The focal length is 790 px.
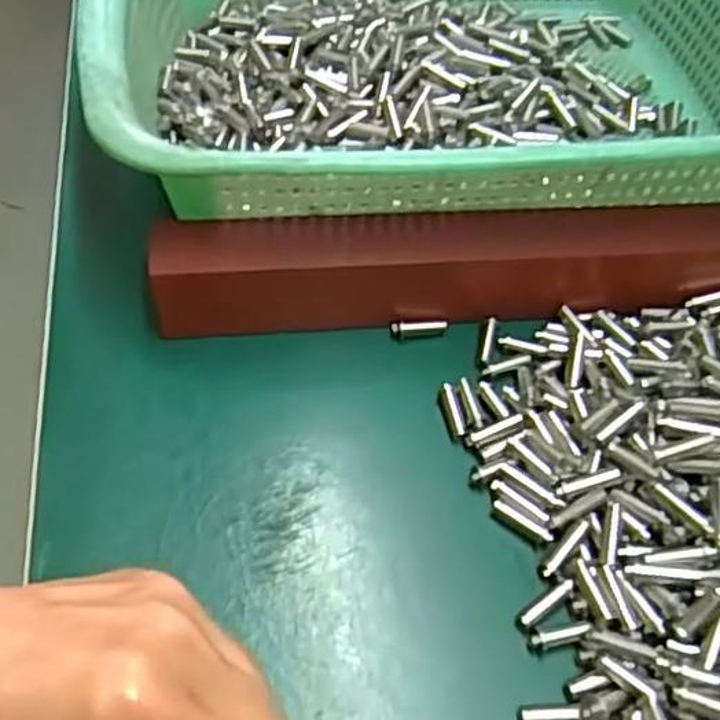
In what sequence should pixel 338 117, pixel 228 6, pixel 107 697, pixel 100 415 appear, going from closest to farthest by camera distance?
1. pixel 107 697
2. pixel 100 415
3. pixel 338 117
4. pixel 228 6

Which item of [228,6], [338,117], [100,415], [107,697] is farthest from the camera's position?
[228,6]

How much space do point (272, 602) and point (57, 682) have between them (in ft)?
0.280

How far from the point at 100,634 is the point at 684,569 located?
0.166 metres

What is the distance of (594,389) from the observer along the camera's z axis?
27.9 centimetres

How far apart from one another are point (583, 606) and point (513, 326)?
0.363 feet

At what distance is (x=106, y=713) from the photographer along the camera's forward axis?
0.163m

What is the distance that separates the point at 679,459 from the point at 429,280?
0.340ft

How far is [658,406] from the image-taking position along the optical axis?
272 millimetres

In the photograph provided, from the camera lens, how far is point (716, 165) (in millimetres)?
289

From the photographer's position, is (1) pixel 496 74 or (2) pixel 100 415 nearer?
(2) pixel 100 415

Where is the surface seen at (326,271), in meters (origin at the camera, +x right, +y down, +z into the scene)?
(-0.012, -0.032, 0.277)

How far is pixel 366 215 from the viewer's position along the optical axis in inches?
11.53

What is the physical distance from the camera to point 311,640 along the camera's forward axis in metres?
0.239

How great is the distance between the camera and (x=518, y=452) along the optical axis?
26.9cm

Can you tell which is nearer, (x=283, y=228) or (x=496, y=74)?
(x=283, y=228)

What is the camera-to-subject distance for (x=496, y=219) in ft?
0.979

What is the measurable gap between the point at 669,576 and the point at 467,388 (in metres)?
0.090

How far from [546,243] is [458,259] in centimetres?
3.4

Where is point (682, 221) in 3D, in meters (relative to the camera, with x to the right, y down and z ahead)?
(0.125, -0.054, 0.302)

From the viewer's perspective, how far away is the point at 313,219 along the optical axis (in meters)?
0.290

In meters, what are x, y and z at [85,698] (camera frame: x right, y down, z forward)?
(-0.055, 0.067, 0.163)

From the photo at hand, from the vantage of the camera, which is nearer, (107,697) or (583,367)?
(107,697)
